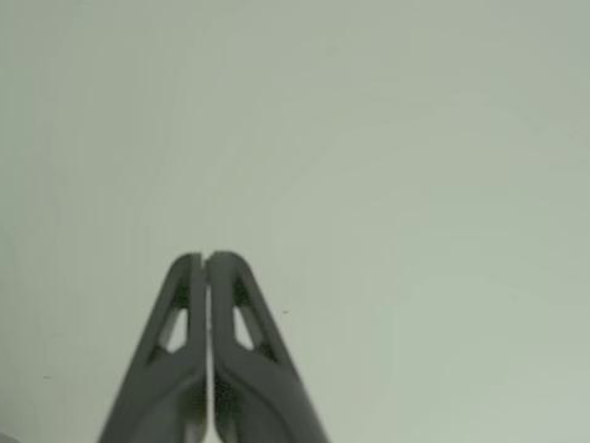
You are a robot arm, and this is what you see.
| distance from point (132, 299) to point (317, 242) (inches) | 9.9 |
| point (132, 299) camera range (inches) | 30.4 |
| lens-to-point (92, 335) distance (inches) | 31.6 |
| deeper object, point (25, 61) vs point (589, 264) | point (589, 264) |
